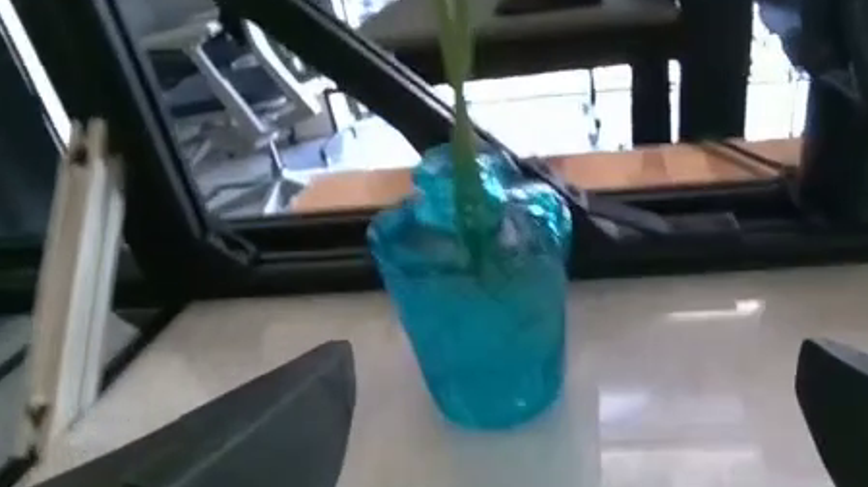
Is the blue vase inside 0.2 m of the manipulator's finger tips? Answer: yep
